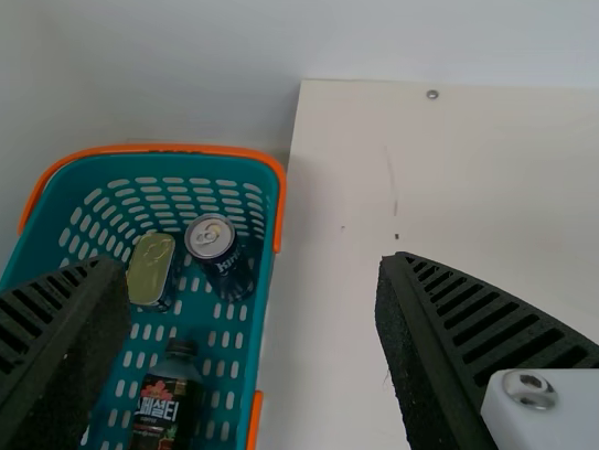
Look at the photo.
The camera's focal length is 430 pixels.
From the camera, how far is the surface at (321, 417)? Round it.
39 cm
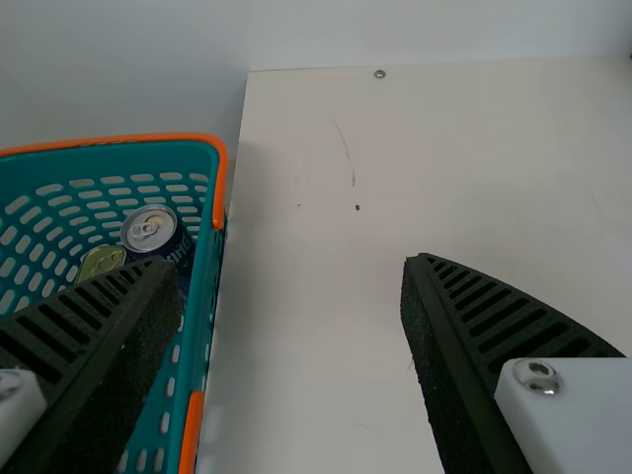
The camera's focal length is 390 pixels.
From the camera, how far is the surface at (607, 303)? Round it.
32 cm
